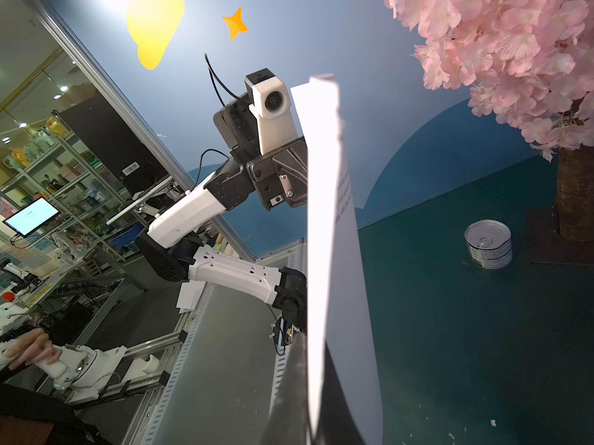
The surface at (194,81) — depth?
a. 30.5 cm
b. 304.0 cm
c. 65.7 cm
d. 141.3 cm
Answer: c.
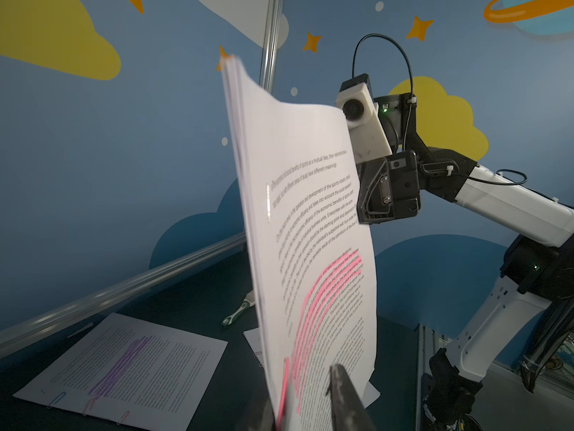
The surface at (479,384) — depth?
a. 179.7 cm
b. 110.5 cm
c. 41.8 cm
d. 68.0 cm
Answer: c.
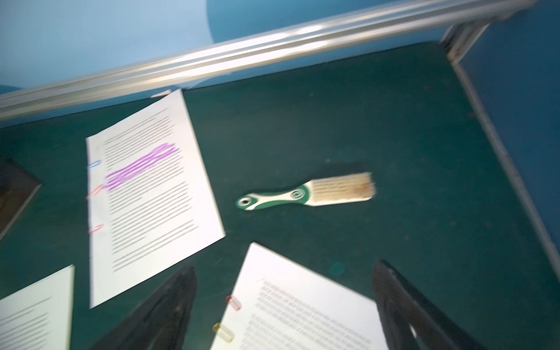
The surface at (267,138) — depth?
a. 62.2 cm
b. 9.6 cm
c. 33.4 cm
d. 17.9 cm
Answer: c.
